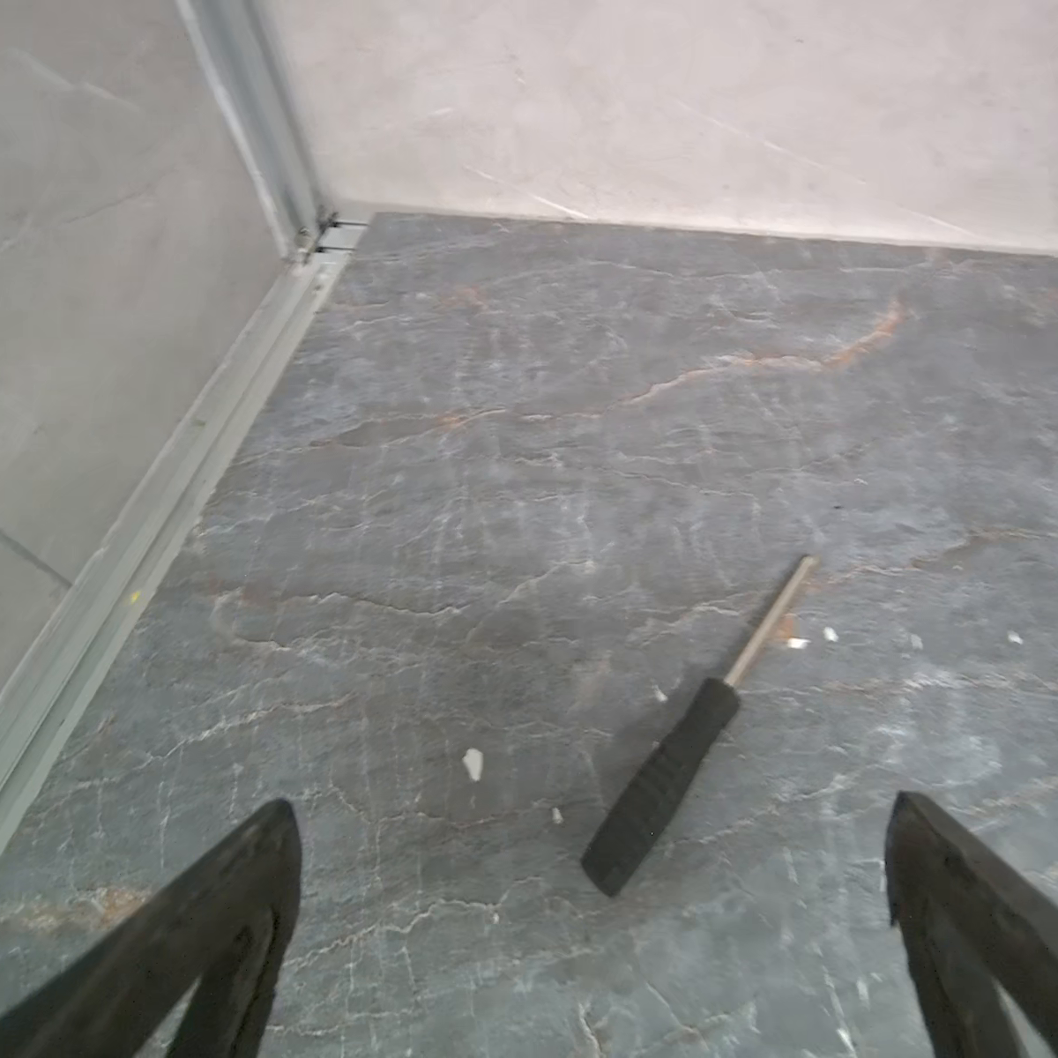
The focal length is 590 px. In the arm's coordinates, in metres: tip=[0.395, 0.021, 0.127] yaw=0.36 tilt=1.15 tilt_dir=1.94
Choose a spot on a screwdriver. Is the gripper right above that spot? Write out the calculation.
Screwdriver: at (646, 806)
Going straight down, the gripper lands at: (598, 931)
Gap right in the picture ≈ 0.016 m
Gap up in the picture ≈ 0.027 m
Picture right, in the arm's axes = (cos(yaw), sin(yaw)) = (cos(0.36), sin(0.36)) = (0.936, 0.352)
Picture up, in the arm's axes = (-sin(yaw), cos(yaw)) = (-0.352, 0.936)
Move = gap right · picture right + gap up · picture up = 0.016 · (0.936, 0.352) + 0.027 · (-0.352, 0.936) = (0.005, 0.031) m
Goal = tip + move = (0.395, 0.021) + (0.005, 0.031) = (0.400, 0.052) m
Distance to move = √(0.005² + 0.031²) = 0.031 m
Lined up (within 0.02 m)? 0.031 ≥ 0.02, so no
